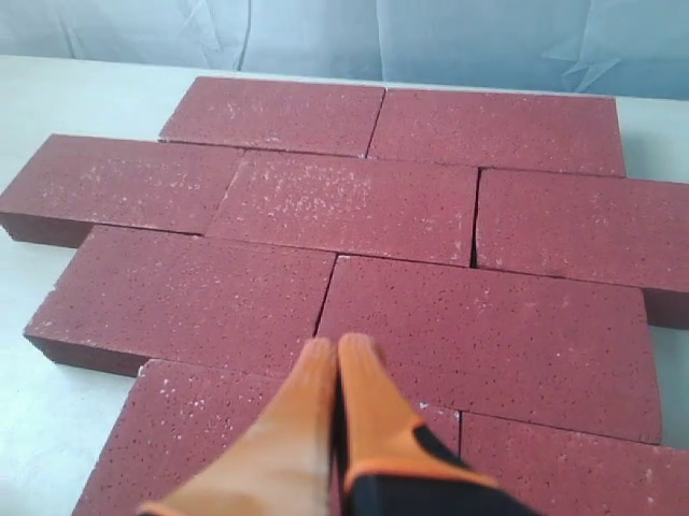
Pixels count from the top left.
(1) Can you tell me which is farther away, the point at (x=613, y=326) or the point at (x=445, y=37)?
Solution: The point at (x=445, y=37)
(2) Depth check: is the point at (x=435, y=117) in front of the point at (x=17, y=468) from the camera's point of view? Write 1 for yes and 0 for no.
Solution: 0
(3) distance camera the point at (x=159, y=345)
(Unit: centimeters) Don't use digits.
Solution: Forty-two centimetres
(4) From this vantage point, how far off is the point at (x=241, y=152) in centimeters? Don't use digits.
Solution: Fifty-six centimetres
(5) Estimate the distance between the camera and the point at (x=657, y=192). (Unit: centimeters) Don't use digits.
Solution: Forty-six centimetres
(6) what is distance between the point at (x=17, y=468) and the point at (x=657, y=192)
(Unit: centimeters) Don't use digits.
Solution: Fifty-seven centimetres
